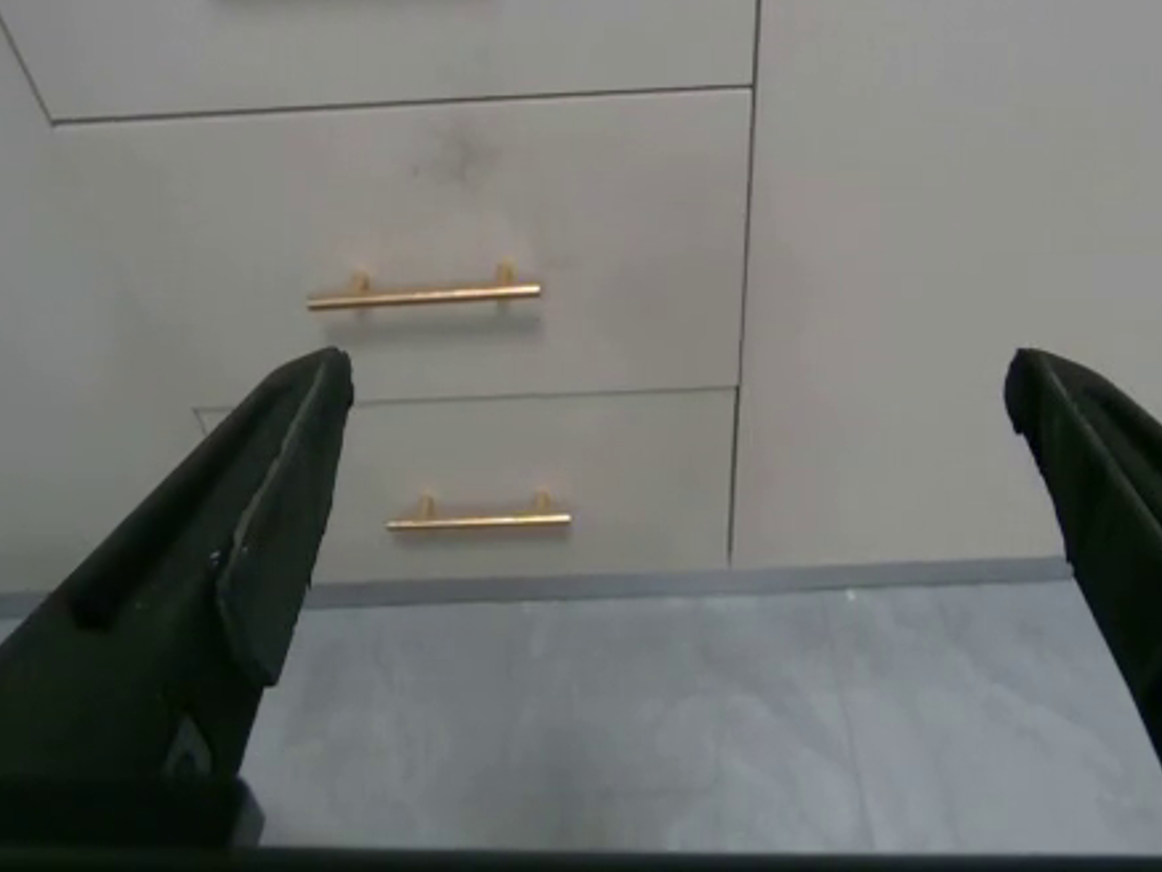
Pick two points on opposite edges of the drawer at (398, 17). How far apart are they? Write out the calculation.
Actual size ≈ 38.2 cm
Edge pixels: (3, 17), (753, 17)
Apparent size = 753 - 3 = 750 px
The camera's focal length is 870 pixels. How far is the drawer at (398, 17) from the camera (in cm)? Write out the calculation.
Depth = focal length * actual size / apparent size = 870 * 38.2 / 750 = 44.3 cm
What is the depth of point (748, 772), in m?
0.722
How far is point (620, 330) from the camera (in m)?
0.572
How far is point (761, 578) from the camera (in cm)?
85.1
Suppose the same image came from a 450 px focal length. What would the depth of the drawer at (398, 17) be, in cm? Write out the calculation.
Depth = focal length * actual size / apparent size = 450 * 38.2 / 750 = 22.9 cm
